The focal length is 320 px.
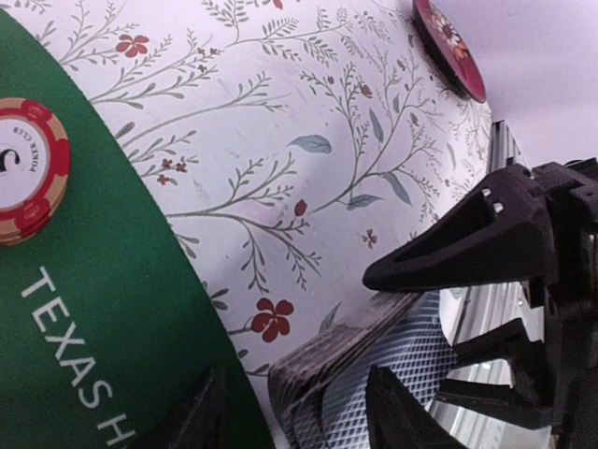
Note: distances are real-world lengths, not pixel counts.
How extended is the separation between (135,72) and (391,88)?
0.180 meters

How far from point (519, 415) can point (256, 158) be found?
6.49 inches

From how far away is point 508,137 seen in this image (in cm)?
45.2

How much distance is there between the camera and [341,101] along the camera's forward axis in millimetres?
173

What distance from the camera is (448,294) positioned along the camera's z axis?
0.653ft

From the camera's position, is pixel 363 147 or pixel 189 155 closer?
pixel 189 155

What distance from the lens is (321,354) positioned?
94 millimetres

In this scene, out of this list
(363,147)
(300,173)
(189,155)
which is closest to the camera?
(189,155)

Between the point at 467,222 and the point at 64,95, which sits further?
the point at 467,222

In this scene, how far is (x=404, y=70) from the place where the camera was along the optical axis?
0.241 m

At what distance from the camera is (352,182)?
0.528 feet

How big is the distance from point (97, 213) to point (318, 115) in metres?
0.115

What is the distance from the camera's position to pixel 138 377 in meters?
0.080

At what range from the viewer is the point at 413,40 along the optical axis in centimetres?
28.1

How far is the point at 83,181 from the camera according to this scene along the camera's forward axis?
83mm

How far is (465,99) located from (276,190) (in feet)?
1.074

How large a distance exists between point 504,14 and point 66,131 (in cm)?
55.6

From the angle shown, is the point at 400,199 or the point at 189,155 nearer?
the point at 189,155

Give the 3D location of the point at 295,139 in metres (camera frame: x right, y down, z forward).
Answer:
(0.000, -0.037, 0.144)

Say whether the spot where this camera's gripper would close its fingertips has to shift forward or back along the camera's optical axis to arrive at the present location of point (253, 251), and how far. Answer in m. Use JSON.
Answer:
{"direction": "forward", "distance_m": 0.025}

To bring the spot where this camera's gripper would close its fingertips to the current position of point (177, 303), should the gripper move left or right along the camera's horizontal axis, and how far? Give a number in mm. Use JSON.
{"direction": "left", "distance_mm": 38}

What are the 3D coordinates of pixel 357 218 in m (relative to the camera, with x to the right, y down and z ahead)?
(0.030, -0.001, 0.157)

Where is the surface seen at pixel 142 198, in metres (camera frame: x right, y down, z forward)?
(-0.050, -0.007, 0.095)

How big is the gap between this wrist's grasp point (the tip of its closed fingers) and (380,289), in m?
0.051

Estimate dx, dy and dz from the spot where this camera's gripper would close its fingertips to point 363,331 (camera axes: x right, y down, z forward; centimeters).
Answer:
(2.2, -1.4, 1.0)

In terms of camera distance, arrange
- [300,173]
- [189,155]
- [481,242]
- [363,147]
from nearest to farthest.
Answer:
[481,242] → [189,155] → [300,173] → [363,147]
